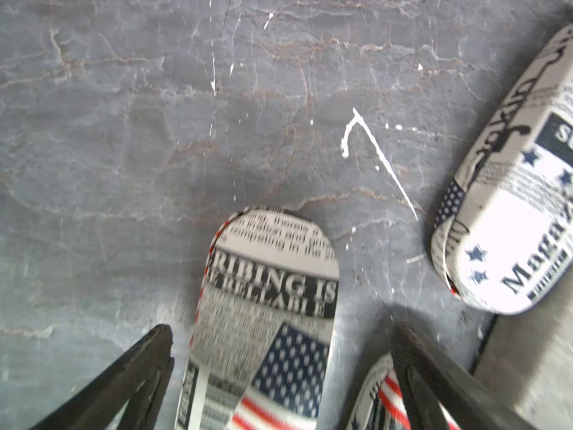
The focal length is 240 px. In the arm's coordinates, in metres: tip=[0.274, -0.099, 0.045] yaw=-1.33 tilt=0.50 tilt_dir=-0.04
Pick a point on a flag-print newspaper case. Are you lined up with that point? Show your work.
Flag-print newspaper case: at (260, 343)
Where the gripper would land: (282, 341)
Error right in the picture ≈ -0.009 m
Error up in the picture ≈ 0.003 m
Picture right, in the arm's axes = (cos(yaw), sin(yaw)) = (cos(-1.33), sin(-1.33)) = (0.238, -0.971)
Picture up, in the arm's axes = (-sin(yaw), cos(yaw)) = (0.971, 0.238)
Move = error right × picture right + error up × picture up = -0.009 × (0.238, -0.971) + 0.003 × (0.971, 0.238) = (0.001, 0.009) m
Goal = tip + move = (0.274, -0.099) + (0.001, 0.009) = (0.275, -0.090) m
Distance to move = √(0.001² + 0.009²) = 0.009 m
Lined up (within 0.02 m)? 0.009 < 0.02, so yes
